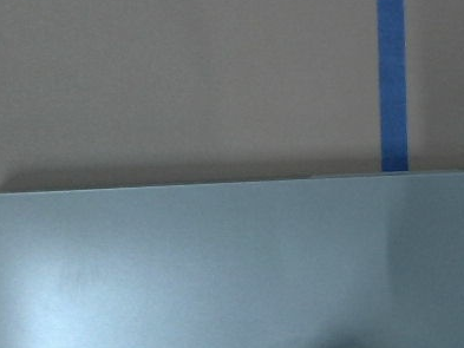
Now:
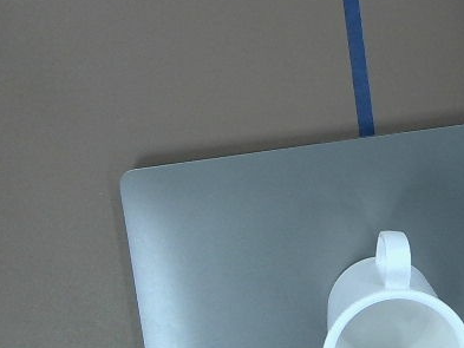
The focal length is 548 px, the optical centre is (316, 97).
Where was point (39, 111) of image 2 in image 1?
out of view
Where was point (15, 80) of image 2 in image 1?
out of view
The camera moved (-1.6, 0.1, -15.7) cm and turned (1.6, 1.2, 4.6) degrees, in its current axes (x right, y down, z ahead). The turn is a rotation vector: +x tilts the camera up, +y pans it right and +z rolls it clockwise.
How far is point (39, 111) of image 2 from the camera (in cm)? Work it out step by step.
Match in image 1: out of view, so can't triangulate
Depth ≈ 35.4 cm
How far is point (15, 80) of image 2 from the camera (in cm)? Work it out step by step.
Match in image 1: out of view, so can't triangulate
Depth ≈ 35.2 cm
